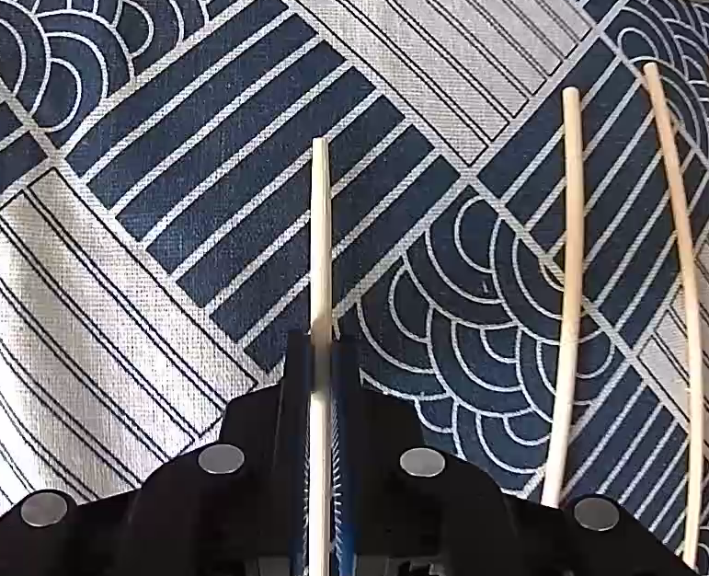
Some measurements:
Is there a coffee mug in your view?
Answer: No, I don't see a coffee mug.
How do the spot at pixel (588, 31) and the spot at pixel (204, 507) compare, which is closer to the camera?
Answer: The spot at pixel (204, 507).
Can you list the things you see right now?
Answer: Three thin pale sticks, patterned cloth, black gripper
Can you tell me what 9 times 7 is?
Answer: Nine times seven is 63.
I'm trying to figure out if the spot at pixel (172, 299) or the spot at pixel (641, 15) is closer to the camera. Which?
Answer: The spot at pixel (172, 299).
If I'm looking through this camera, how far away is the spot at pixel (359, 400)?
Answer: About 3.9 inches.
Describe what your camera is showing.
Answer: My black gripper is over a blue-and-white patterned cloth with one thin pale stick between its jaws and two more sticks lying to the right.
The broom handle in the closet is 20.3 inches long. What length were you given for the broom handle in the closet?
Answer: 20.3 inches
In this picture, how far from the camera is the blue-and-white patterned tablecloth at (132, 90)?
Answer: About 5.0 inches.
